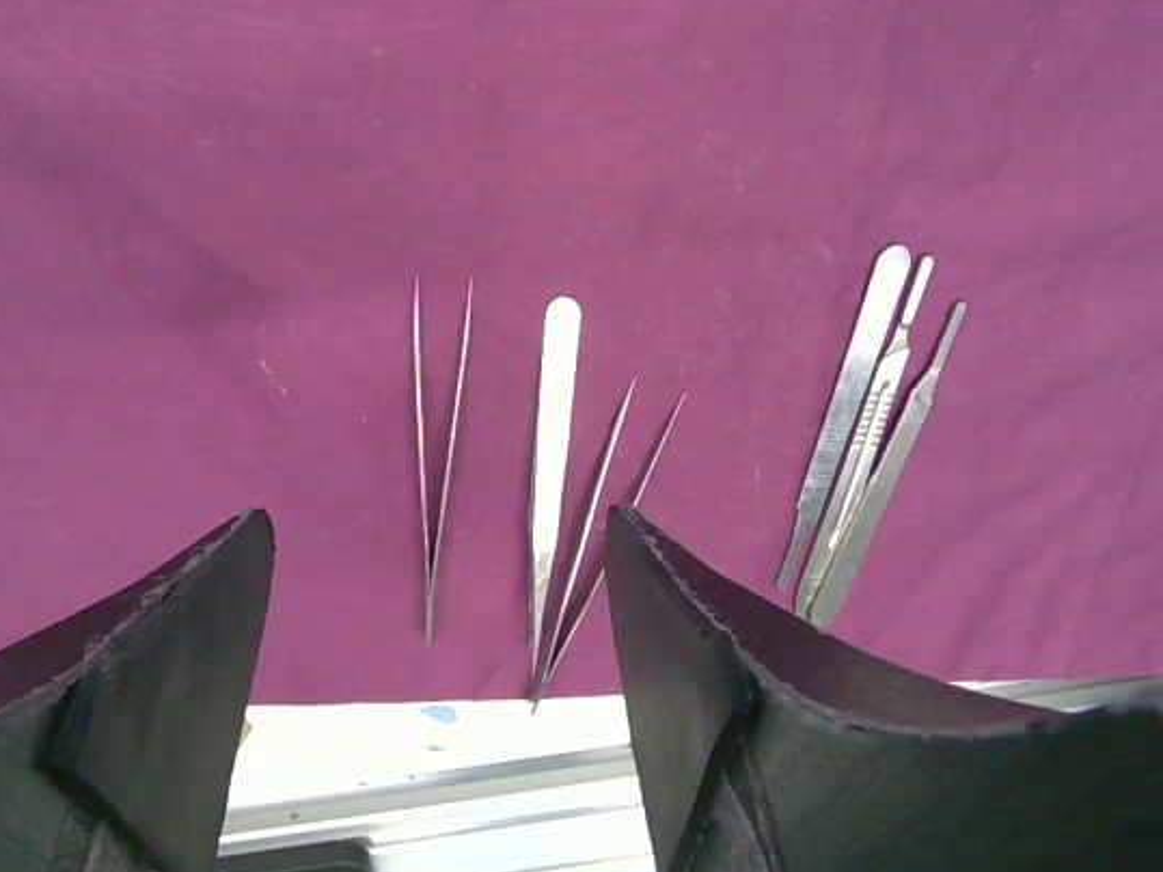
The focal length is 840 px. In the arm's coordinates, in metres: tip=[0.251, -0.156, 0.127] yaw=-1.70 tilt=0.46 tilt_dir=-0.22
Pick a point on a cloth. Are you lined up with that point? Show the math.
Cloth: at (143, 121)
Where the gripper would land: (436, 318)
Offset right in the picture ≈ -0.079 m
Offset up in the picture ≈ 0.056 m
Picture right, in the arm's axes = (cos(yaw), sin(yaw)) = (cos(-1.70), sin(-1.70)) = (-0.129, -0.992)
Picture up, in the arm's axes = (-sin(yaw), cos(yaw)) = (0.992, -0.129)
Move = offset right × picture right + offset up × picture up = -0.079 × (-0.129, -0.992) + 0.056 × (0.992, -0.129) = (0.066, 0.071) m
Goal = tip + move = (0.251, -0.156) + (0.066, 0.071) = (0.317, -0.085) m
Distance to move = √(0.066² + 0.071²) = 0.097 m
Lined up (within 0.02 m)? 0.097 ≥ 0.02, so no
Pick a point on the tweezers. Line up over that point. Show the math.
Tweezers: at (432, 527)
Where the gripper would land: (436, 318)
Offset right in the picture ≈ -0.003 m
Offset up in the picture ≈ -0.073 m
Picture right, in the arm's axes = (cos(yaw), sin(yaw)) = (cos(-1.70), sin(-1.70)) = (-0.129, -0.992)
Picture up, in the arm's axes = (-sin(yaw), cos(yaw)) = (0.992, -0.129)
Move = offset right × picture right + offset up × picture up = -0.003 × (-0.129, -0.992) + (-0.073) × (0.992, -0.129) = (-0.072, 0.012) m
Goal = tip + move = (0.251, -0.156) + (-0.072, 0.012) = (0.179, -0.144) m
Distance to move = √((-0.072)² + 0.012²) = 0.073 m
Lined up to begin with (within 0.02 m)? 0.073 ≥ 0.02, so no
